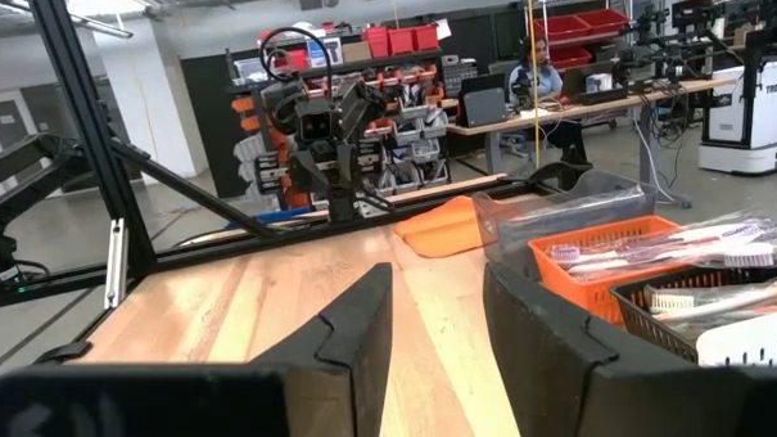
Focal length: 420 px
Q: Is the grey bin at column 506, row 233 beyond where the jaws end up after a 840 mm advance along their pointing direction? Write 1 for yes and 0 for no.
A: 0
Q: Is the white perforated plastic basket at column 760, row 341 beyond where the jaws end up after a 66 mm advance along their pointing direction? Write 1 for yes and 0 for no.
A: 1
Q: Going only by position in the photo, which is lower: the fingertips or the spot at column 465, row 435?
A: The spot at column 465, row 435.
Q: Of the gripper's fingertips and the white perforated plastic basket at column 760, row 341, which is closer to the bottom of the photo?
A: The white perforated plastic basket at column 760, row 341.
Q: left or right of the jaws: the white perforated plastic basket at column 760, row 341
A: Right.
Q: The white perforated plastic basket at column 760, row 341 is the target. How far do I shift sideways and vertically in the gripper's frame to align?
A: Right: 197 mm; down: 98 mm.
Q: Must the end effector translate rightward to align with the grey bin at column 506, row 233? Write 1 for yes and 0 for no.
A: 1
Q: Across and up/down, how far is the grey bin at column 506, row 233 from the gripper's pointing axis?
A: Right: 117 mm; down: 143 mm.
